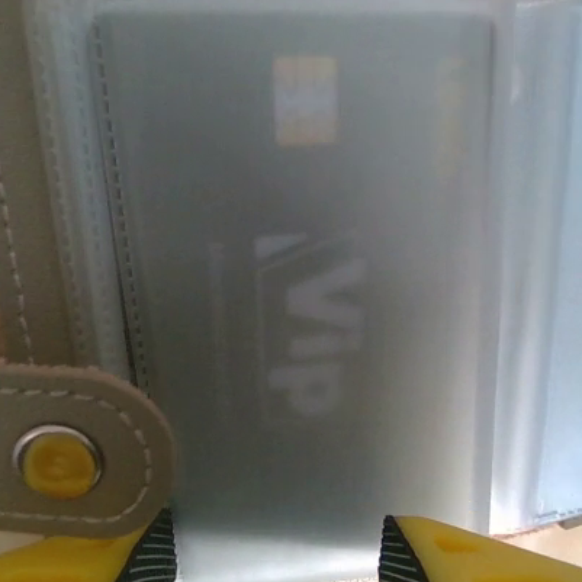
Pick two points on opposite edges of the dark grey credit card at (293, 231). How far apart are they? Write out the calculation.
Actual size ≈ 7.9 cm
Edges: (293, 10), (293, 540)
Size in the image = 540 − 10 = 530 px
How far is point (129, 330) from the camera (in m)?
0.078
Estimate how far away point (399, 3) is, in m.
0.077
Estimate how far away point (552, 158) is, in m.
0.088
